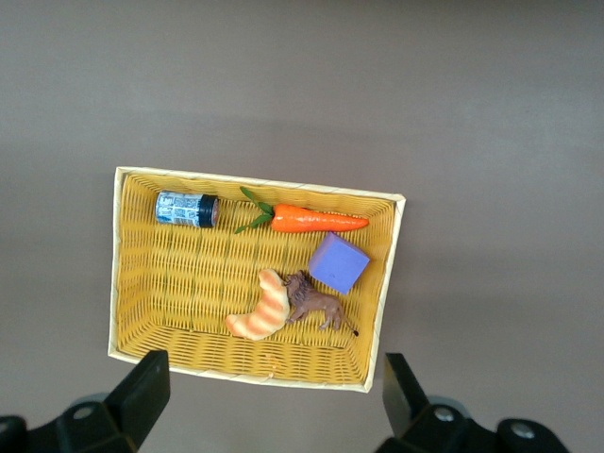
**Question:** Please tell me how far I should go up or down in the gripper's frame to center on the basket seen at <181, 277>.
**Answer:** 65 millimetres down.

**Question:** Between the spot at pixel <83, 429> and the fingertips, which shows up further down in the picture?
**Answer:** The spot at pixel <83, 429>.

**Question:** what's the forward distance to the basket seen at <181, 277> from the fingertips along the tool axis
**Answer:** 401 millimetres.

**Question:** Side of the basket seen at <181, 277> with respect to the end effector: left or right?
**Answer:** Left.

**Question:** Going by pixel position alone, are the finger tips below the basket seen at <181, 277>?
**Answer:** Yes.

